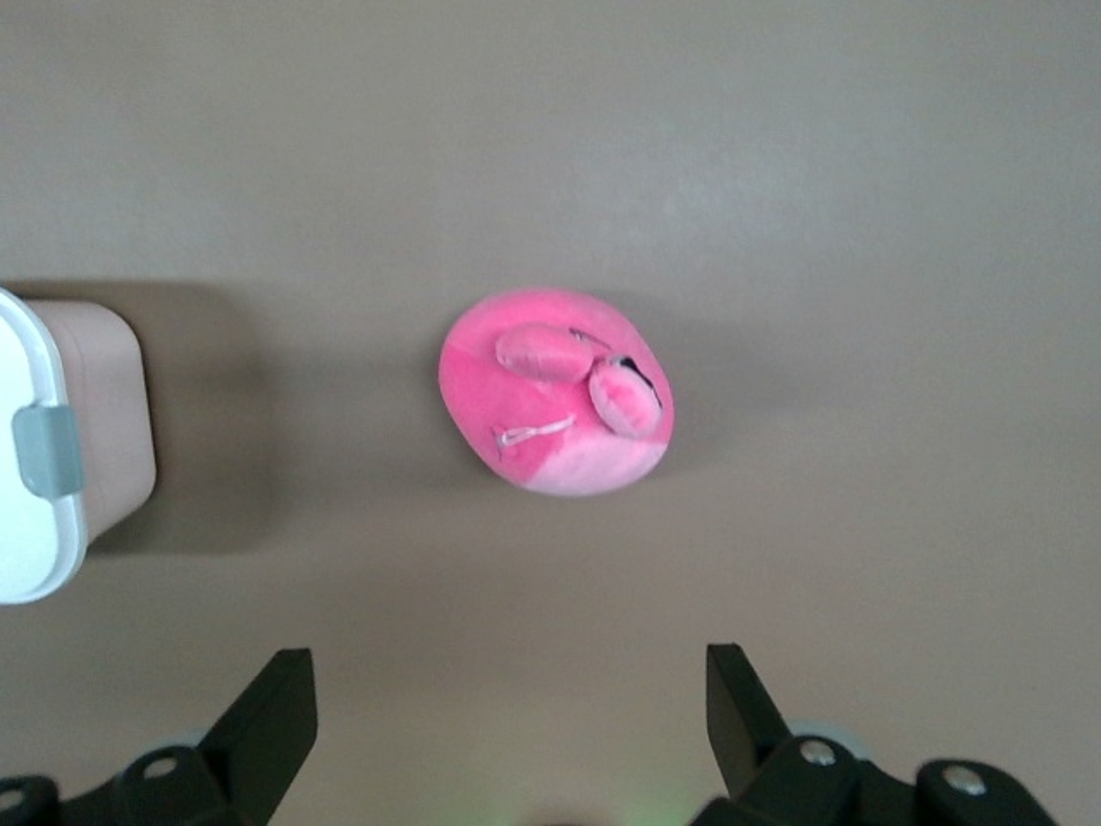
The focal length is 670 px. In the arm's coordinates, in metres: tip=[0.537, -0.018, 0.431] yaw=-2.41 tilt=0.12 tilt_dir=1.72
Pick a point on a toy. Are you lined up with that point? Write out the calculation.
Toy: at (554, 393)
Spot straight below the gripper: (562, 415)
Offset right in the picture ~ -0.004 m
Offset up in the picture ~ 0.015 m
Picture right, in the arm's axes = (cos(yaw), sin(yaw)) = (cos(-2.41), sin(-2.41)) = (-0.744, -0.668)
Picture up, in the arm's axes = (-sin(yaw), cos(yaw)) = (0.668, -0.744)
Move = offset right * picture right + offset up * picture up = -0.004 * (-0.744, -0.668) + 0.015 * (0.668, -0.744) = (0.013, -0.008) m
Goal = tip + move = (0.537, -0.018) + (0.013, -0.008) = (0.550, -0.026) m
Distance to move = sqrt(0.013**2 + (-0.008)**2) = 0.015 m
Lined up (within 0.02 m)? 0.015 < 0.02, so yes
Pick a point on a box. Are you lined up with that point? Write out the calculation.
Box: at (69, 448)
Spot straight below the gripper: (562, 415)
Offset right in the picture ~ -0.308 m
Offset up in the picture ~ -0.014 m
Picture right, in the arm's axes = (cos(yaw), sin(yaw)) = (cos(-2.41), sin(-2.41)) = (-0.744, -0.668)
Picture up, in the arm's axes = (-sin(yaw), cos(yaw)) = (0.668, -0.744)
Move = offset right * picture right + offset up * picture up = -0.308 * (-0.744, -0.668) + (-0.014) * (0.668, -0.744) = (0.220, 0.216) m
Goal = tip + move = (0.537, -0.018) + (0.220, 0.216) = (0.757, 0.198) m
Distance to move = sqrt(0.220**2 + 0.216**2) = 0.308 m
Lined up (within 0.02 m)? 0.308 >= 0.02, so no
